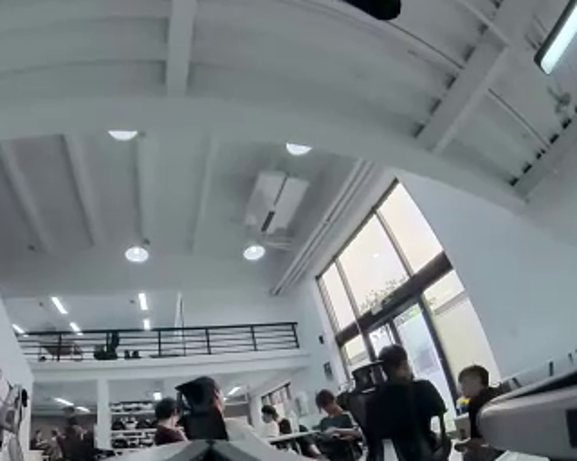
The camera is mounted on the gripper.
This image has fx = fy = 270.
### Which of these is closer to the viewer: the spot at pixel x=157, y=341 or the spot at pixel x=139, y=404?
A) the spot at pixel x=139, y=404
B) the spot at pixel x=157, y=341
A

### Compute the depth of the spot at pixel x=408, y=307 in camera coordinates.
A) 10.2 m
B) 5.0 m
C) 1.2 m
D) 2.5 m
B

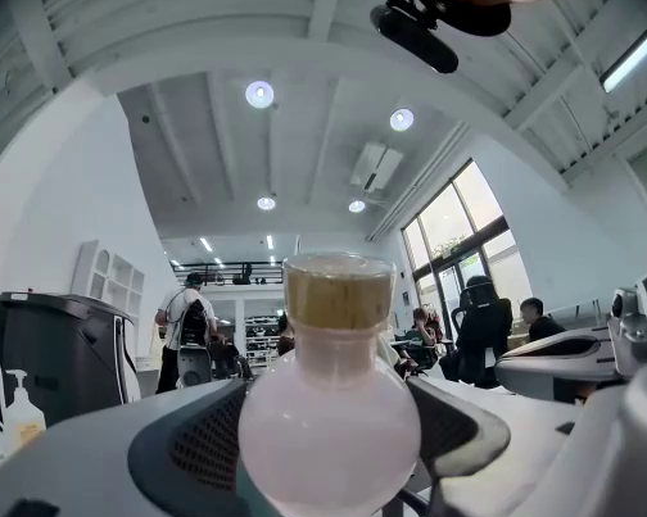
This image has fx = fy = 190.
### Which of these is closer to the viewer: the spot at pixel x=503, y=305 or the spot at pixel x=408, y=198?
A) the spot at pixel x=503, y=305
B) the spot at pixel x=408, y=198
A

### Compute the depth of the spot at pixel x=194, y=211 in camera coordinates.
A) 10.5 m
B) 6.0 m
B

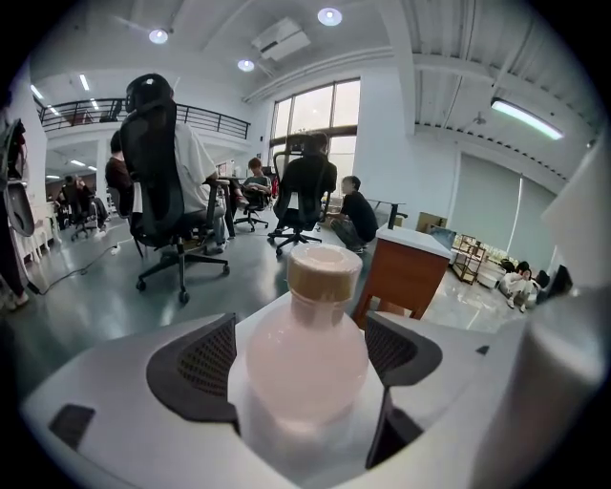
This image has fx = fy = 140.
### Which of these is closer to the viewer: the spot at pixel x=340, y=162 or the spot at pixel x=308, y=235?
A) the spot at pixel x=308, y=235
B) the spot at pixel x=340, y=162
A

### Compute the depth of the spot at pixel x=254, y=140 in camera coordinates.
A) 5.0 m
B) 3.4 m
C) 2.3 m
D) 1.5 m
A

